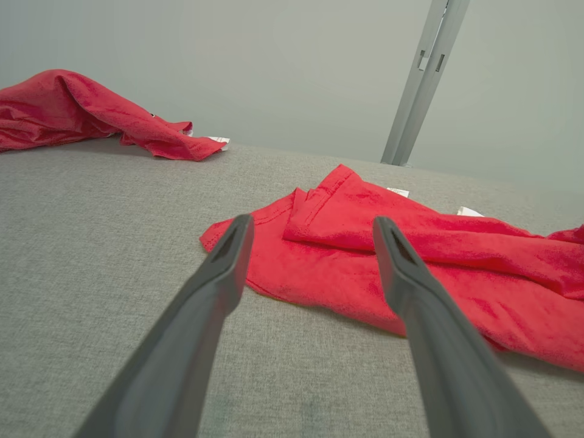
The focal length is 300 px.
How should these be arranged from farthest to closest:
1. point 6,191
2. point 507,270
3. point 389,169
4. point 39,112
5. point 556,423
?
point 389,169
point 39,112
point 6,191
point 507,270
point 556,423

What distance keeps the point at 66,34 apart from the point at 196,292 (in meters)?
0.79

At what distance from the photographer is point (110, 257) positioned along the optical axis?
0.22 meters

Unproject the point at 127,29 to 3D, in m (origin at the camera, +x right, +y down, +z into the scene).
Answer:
(-0.335, -0.386, 0.585)

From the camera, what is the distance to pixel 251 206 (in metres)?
0.29

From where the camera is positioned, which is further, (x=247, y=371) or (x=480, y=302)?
(x=480, y=302)

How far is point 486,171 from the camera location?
761 mm

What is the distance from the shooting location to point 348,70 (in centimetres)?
62.5

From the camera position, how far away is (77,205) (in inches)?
10.39

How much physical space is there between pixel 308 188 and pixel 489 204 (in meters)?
0.24

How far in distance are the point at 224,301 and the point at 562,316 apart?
0.23 meters

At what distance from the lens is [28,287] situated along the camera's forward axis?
0.642 feet

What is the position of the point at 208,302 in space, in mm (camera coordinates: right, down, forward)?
(-20, 20, 73)

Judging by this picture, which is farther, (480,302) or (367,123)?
(367,123)

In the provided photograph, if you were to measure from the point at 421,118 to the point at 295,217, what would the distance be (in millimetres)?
577

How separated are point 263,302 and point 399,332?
0.306ft

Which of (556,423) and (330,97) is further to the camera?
(330,97)

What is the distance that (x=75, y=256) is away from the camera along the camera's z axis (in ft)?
0.72

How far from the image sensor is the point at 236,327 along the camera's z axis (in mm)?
192

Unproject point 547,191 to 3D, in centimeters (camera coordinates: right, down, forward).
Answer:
(41.7, -4.5, 45.9)

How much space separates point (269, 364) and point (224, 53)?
2.052 feet

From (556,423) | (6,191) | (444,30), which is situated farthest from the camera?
(444,30)

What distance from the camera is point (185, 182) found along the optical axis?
312 millimetres
